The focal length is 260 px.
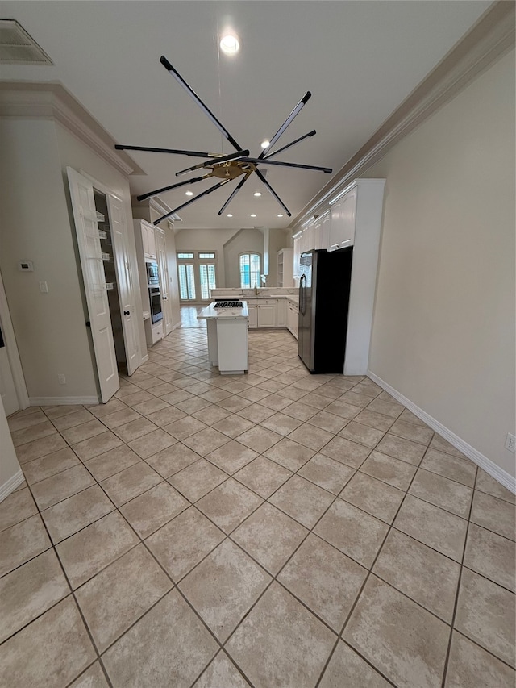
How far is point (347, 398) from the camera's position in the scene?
3.09m

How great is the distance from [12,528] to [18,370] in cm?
190

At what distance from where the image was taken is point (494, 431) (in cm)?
189

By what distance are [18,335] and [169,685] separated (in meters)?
3.17

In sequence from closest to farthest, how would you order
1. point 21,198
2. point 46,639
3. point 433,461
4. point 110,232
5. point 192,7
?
1. point 46,639
2. point 192,7
3. point 433,461
4. point 21,198
5. point 110,232

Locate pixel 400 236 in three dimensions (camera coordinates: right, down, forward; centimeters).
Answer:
(156, -118, 291)

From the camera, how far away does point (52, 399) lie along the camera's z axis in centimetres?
299

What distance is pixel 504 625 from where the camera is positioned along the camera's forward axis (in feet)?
3.58

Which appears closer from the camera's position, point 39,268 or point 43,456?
point 43,456

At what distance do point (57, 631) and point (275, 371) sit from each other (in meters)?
3.21

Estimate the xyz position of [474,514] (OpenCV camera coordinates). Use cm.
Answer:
(131, 103, 160)

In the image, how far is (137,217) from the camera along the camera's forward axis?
17.3 ft

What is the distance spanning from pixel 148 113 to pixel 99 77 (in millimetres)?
525

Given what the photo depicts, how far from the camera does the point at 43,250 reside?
265 centimetres

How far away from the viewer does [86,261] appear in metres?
2.74

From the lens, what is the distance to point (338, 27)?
5.58ft

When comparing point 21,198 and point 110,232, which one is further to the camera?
point 110,232

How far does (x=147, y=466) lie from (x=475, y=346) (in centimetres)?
267

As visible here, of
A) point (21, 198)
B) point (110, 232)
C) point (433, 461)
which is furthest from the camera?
point (110, 232)

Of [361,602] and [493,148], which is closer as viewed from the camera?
[361,602]

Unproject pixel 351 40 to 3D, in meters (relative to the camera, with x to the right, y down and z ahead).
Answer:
(0.64, -2.06, 1.80)

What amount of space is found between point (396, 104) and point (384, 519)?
3.42 meters

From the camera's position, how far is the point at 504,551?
1.38 m
